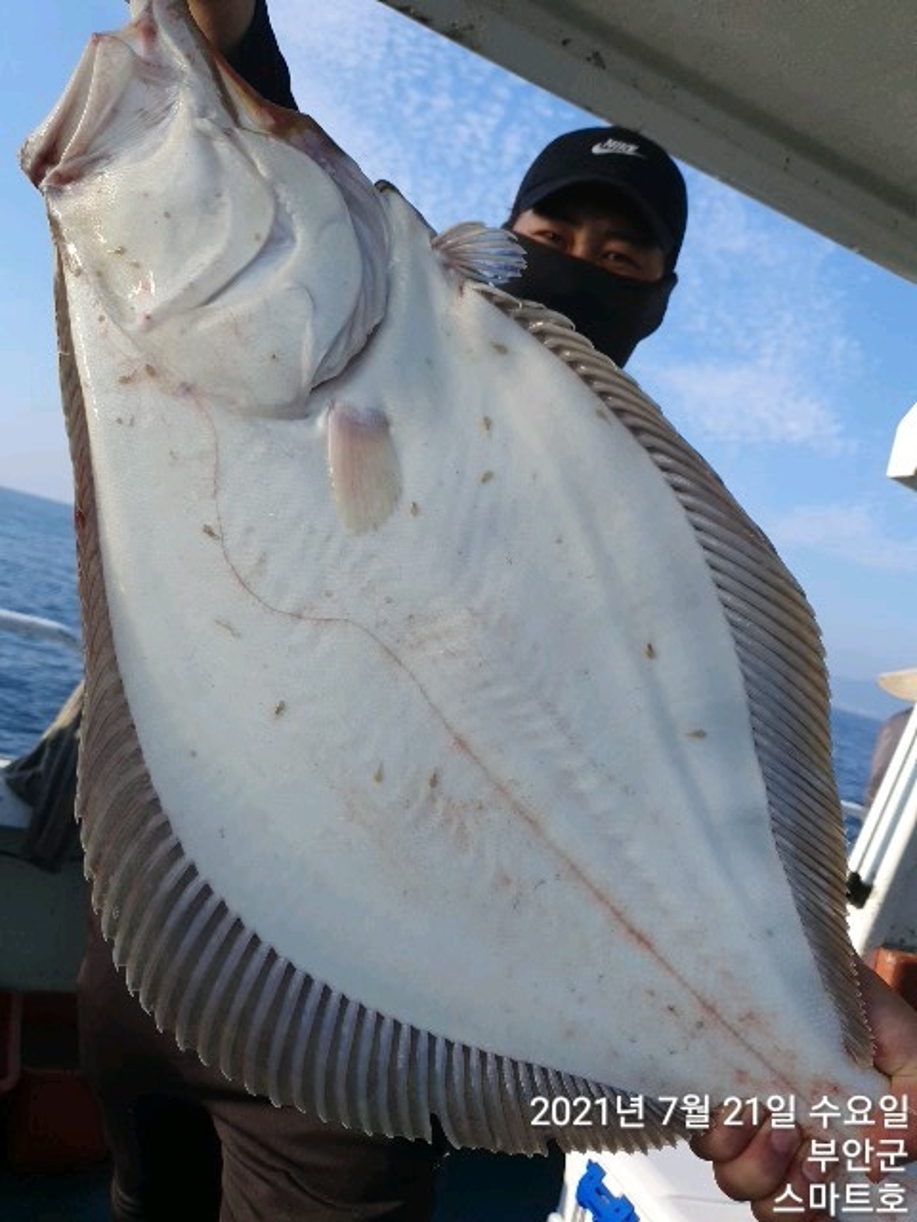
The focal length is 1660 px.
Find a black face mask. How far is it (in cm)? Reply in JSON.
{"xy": [593, 298], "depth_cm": 184.4}
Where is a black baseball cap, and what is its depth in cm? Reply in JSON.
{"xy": [616, 172], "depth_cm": 183.8}
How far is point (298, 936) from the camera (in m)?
1.24
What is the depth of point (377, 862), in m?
1.22
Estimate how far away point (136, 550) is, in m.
1.21
